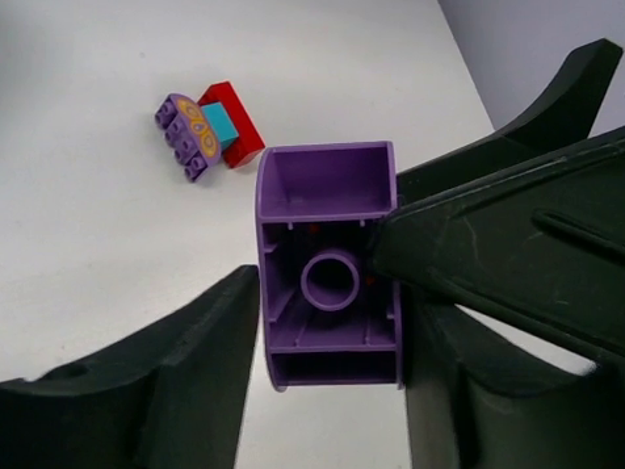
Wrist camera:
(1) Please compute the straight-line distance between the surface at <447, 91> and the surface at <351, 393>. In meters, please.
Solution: 0.428 meters
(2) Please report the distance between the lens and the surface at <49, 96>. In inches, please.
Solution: 14.4 inches
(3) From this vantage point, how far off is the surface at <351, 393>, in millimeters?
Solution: 424 millimeters
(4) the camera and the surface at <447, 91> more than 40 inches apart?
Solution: No
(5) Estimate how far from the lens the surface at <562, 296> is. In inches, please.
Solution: 4.2 inches
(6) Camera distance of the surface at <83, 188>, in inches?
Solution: 14.1 inches
